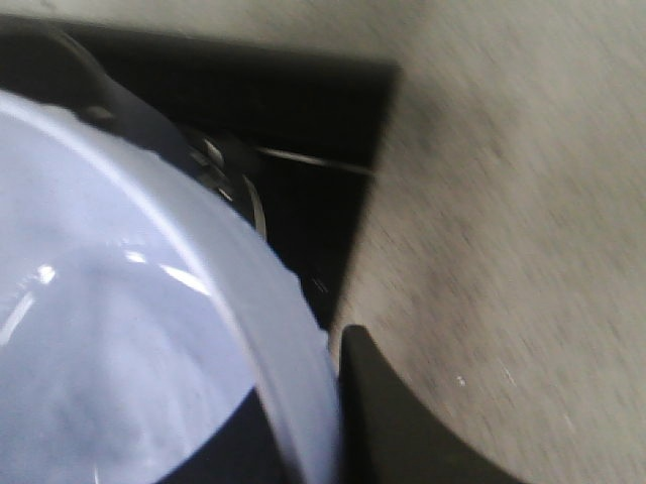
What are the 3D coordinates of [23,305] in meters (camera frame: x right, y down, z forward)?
(-0.092, 0.022, 0.152)

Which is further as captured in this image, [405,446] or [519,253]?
[519,253]

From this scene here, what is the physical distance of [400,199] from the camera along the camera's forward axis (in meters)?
0.33

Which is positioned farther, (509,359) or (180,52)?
(180,52)

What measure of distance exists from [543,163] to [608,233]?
5.6cm

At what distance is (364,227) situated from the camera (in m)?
0.34

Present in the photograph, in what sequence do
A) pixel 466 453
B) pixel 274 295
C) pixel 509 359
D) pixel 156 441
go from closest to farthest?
pixel 466 453 → pixel 274 295 → pixel 156 441 → pixel 509 359

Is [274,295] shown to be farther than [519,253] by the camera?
No

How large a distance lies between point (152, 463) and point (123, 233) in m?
0.07

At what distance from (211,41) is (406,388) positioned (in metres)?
0.38

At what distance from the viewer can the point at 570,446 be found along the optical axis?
274 mm

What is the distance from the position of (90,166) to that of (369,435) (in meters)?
0.10

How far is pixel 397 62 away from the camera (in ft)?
1.17

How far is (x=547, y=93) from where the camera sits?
0.32 metres

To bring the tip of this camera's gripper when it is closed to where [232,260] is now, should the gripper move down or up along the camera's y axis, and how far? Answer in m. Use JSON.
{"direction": "up", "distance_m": 0.027}

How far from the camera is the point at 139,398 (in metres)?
0.14

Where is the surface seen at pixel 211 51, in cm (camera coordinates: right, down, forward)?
(-9.3, -14.5, 40.1)

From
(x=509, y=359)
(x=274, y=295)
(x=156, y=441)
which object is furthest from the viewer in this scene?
(x=509, y=359)

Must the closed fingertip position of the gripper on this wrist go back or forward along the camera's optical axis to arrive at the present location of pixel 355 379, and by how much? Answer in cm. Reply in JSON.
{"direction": "back", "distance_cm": 2.8}

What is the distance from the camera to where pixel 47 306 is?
152mm

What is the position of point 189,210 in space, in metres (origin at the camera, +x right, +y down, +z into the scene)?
(-0.023, -0.004, 0.083)

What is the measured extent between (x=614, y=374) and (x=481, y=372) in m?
0.07

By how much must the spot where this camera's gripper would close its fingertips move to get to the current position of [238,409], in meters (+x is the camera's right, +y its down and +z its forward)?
(-0.015, -0.003, -0.036)

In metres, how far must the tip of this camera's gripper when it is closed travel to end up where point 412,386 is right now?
0.21

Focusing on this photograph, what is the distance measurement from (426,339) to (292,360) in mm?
240

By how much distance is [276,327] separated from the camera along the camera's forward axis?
3.26 inches

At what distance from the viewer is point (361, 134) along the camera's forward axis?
34.6 centimetres
